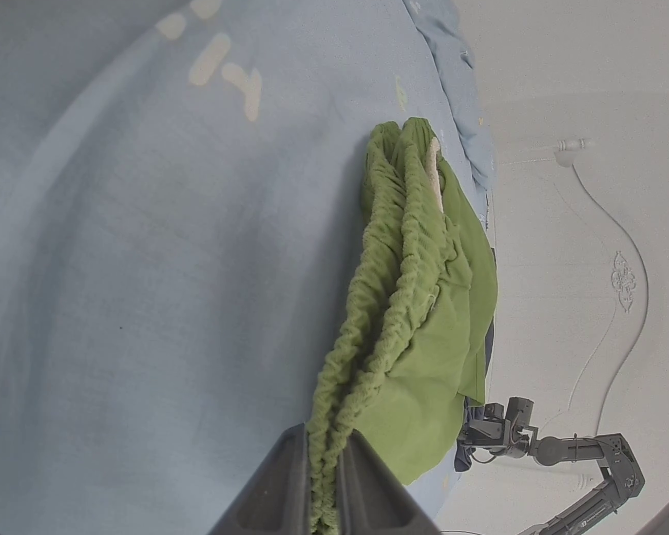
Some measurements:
Q1. Need to know how much deeper pixel (541, 355) is than pixel (402, 65). Answer in inches. Return JSON.
A1. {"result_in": 19.8}

Q2. Depth reading at pixel (283, 217) in inches? Return JSON.
A2. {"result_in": 4.1}

Q3. From the camera, how far is pixel (184, 441) in inches? Return JSON.
A3. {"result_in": 2.5}

Q4. distance from camera to pixel (210, 288) in inches? Return JSON.
A4. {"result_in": 3.0}

Q5. please estimate depth for pixel (479, 139)
Answer in inches. Return JSON.
A5. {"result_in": 25.8}

